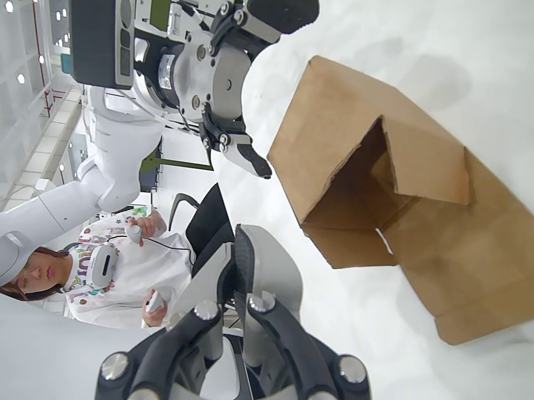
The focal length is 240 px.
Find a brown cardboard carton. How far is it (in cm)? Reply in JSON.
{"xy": [359, 160], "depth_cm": 20.4}
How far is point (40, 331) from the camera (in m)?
0.35
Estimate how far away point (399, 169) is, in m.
0.11
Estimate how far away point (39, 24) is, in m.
4.38
